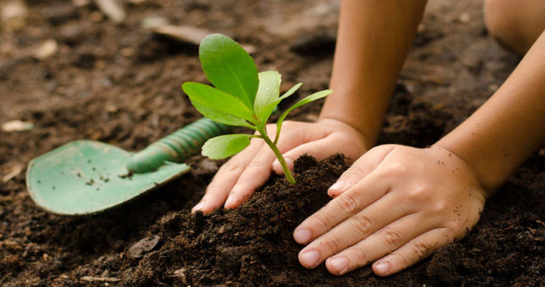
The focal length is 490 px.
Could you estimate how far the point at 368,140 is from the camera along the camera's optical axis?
5.34 feet

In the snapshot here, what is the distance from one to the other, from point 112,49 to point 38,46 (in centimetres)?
52

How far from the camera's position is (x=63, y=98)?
2.46 metres

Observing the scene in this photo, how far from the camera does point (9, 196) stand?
1.82 metres

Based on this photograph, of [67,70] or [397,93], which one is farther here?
[67,70]

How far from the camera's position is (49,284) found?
141cm

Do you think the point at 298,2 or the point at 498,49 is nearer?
the point at 498,49

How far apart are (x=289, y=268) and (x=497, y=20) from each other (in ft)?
5.33

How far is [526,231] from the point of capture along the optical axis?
52.3 inches

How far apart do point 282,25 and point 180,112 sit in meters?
1.07

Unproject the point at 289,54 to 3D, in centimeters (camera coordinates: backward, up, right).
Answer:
(-254, 46, 9)

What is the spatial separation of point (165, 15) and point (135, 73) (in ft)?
2.28

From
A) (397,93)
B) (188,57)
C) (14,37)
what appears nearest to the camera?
(397,93)

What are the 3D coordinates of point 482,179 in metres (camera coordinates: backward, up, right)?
(-1.37, -0.10, 0.59)

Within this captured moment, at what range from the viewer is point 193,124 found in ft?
5.69

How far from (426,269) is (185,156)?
86 cm

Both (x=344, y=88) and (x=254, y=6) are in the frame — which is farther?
(x=254, y=6)

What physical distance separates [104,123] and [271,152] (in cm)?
108

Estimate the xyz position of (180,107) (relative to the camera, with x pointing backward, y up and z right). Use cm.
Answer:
(-217, 16, -41)

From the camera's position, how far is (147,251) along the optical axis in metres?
1.37

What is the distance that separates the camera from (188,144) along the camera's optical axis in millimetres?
1649

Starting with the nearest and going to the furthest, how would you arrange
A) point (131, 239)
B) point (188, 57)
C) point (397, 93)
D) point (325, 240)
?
point (325, 240), point (131, 239), point (397, 93), point (188, 57)

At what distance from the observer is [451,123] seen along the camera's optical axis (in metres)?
1.88
